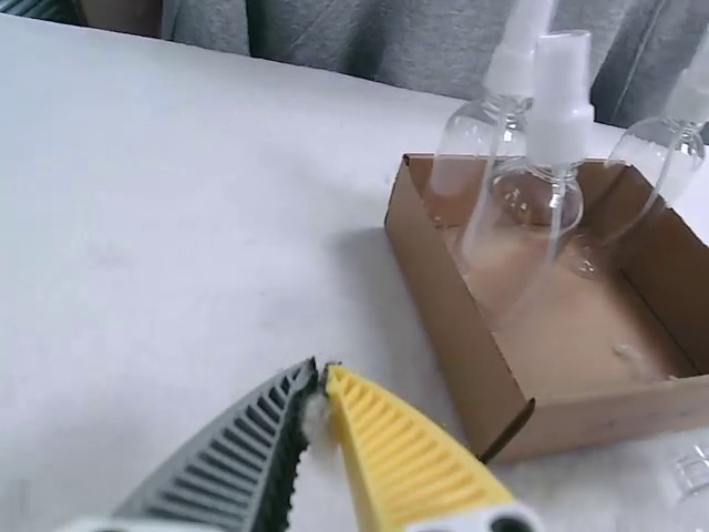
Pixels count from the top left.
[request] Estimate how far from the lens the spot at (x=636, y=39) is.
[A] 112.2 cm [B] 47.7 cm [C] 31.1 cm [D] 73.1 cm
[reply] B
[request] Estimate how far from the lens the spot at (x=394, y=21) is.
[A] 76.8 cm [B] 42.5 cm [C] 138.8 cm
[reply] B
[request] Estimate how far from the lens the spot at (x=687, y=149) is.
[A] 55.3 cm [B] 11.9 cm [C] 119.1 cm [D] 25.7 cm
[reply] D
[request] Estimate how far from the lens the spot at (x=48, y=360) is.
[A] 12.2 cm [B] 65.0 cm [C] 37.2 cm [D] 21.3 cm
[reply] D
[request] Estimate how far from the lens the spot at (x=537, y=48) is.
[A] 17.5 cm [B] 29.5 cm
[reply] A
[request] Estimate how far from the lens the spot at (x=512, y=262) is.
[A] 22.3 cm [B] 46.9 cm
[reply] A
